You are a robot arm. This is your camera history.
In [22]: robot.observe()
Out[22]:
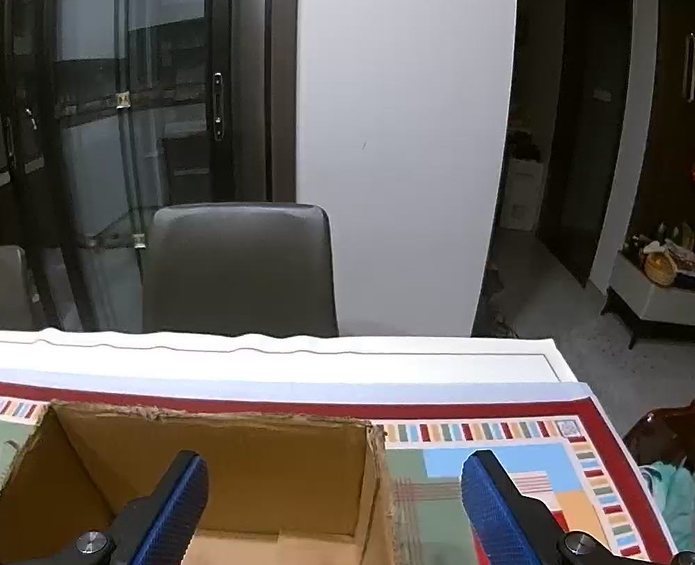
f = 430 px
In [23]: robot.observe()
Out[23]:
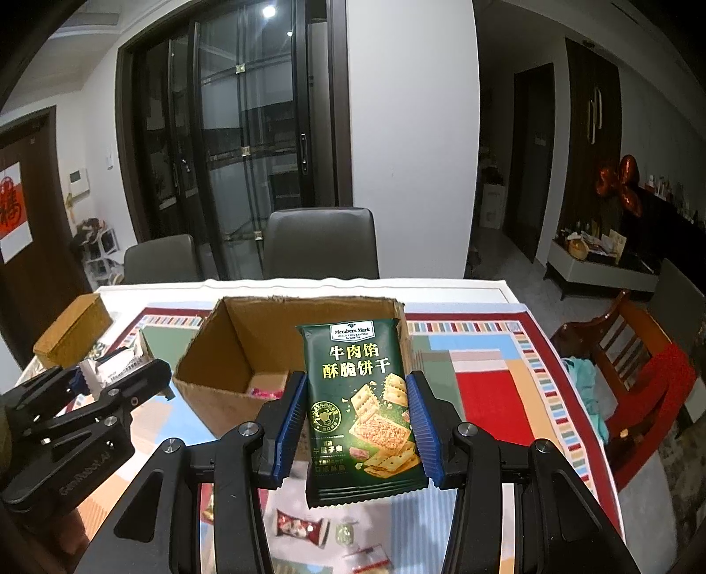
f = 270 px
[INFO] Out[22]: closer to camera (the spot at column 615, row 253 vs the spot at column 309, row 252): The spot at column 309, row 252.
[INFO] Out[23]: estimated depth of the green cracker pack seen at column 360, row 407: 11 centimeters.
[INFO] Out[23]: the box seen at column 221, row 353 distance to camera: 32 centimeters.
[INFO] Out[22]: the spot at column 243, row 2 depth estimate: 106 centimeters.
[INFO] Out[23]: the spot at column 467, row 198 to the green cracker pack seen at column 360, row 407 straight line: 130 centimeters.
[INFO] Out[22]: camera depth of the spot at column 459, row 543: 32 centimeters.
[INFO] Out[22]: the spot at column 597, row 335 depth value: 199 centimeters.
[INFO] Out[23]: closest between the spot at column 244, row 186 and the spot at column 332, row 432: The spot at column 332, row 432.
